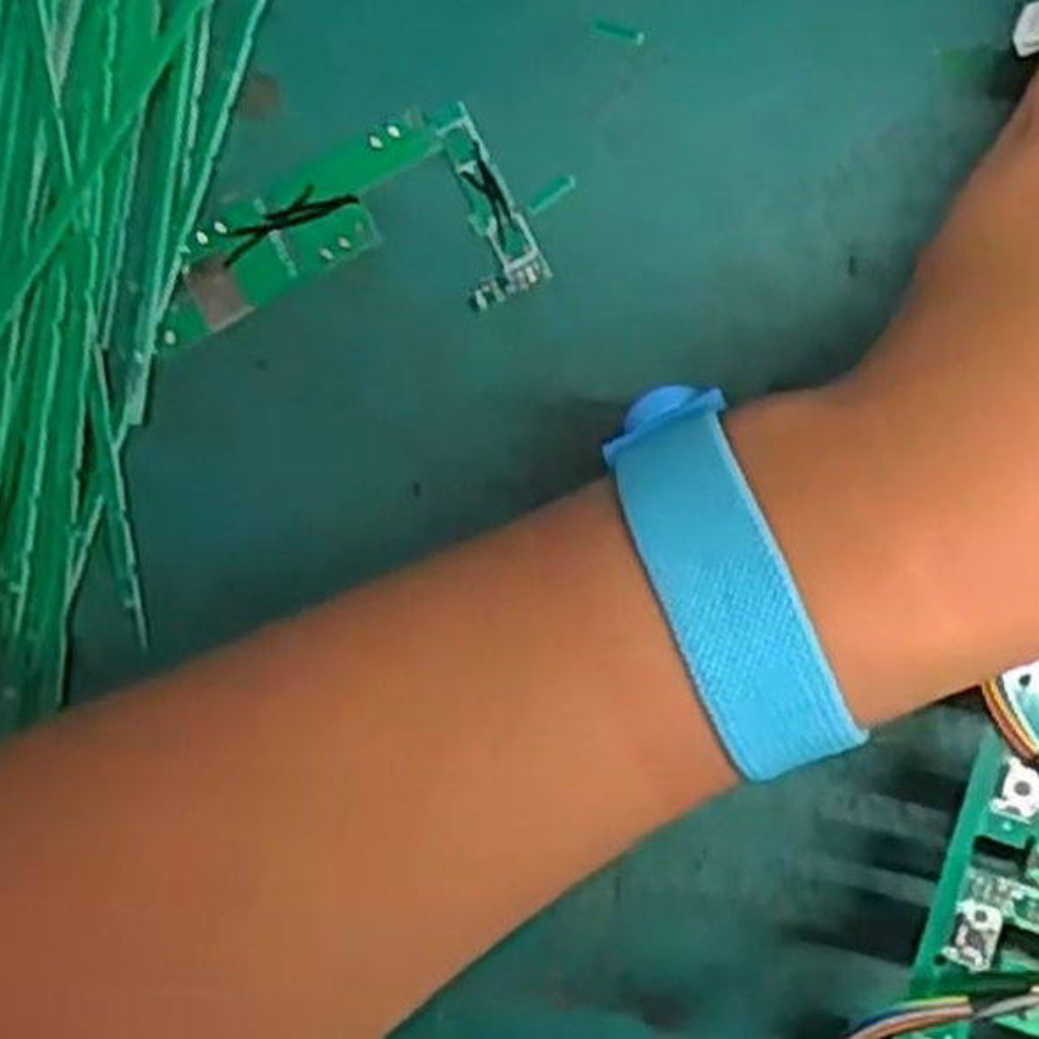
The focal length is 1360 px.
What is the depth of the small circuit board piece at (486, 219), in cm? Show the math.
Edges: (436, 114), (521, 292)
Physical size ≈ 4.3 cm
Apparent size = √((521 − 436)² + (292 − 114)²) = 197 px
Distance from the camera = focal length × physical size / apparent size = 1360 × 4.3 / 197 = 29.7 cm
